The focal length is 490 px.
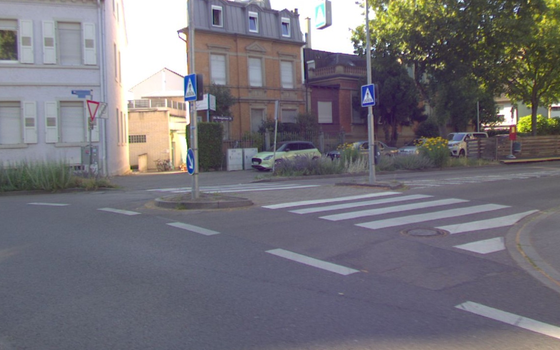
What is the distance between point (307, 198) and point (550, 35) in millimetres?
19582

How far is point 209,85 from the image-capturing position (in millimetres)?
29295

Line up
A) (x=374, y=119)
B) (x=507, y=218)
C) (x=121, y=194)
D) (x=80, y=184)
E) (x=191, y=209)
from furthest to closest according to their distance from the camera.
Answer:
(x=374, y=119) → (x=80, y=184) → (x=121, y=194) → (x=191, y=209) → (x=507, y=218)

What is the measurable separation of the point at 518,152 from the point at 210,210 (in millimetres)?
20412

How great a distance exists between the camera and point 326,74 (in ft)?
120

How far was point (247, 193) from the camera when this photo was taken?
14.1 m

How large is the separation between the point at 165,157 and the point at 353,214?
40946 mm

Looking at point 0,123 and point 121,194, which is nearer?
point 121,194

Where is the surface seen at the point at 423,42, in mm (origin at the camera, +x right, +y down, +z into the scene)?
(6359, -5712, 20912)

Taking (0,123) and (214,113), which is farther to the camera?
(214,113)

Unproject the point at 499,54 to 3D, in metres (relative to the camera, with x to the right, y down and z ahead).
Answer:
(10.85, -5.75, 23.09)

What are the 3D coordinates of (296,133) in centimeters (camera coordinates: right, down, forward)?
(113, -253, 3088)

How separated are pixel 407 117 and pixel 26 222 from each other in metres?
28.2

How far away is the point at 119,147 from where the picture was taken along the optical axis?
2961 cm

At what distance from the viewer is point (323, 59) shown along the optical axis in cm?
4084

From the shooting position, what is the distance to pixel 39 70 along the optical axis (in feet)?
76.3

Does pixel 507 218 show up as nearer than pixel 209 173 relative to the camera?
Yes

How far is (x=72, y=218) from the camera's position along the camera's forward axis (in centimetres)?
1024

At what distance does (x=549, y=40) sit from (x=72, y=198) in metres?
22.4

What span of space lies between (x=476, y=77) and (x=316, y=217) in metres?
21.4

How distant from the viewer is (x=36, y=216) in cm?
1062

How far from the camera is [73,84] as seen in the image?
2363cm

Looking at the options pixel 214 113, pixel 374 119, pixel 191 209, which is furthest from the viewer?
pixel 374 119
